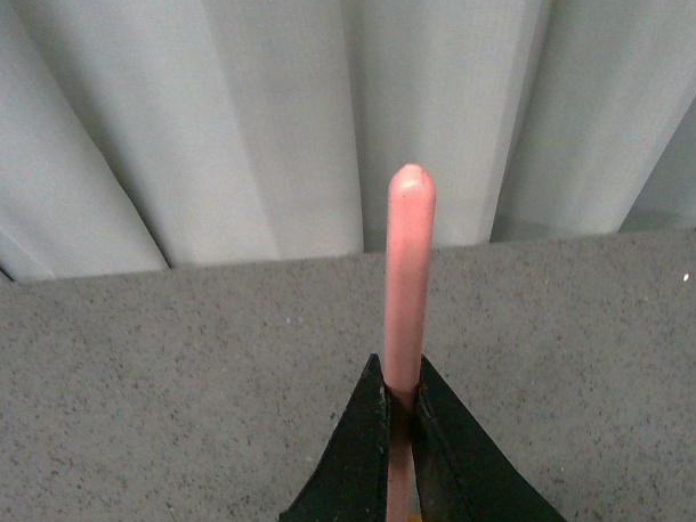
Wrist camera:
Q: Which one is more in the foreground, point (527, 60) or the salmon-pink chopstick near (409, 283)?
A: salmon-pink chopstick near (409, 283)
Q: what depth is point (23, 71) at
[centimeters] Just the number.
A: 24.7
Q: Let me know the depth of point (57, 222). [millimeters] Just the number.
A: 328
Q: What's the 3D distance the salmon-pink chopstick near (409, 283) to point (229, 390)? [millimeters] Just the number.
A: 262
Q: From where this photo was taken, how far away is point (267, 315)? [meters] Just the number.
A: 0.344
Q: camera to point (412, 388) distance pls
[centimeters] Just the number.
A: 8.5
